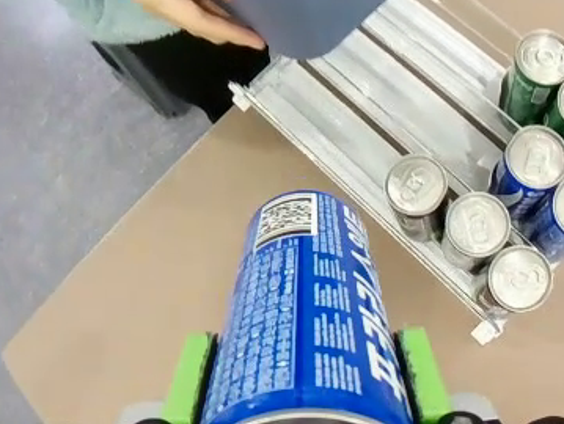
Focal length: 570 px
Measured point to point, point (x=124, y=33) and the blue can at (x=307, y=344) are 0.57 m apart.
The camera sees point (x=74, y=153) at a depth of 1.72 m.
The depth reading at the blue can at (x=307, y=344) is 0.12 m.
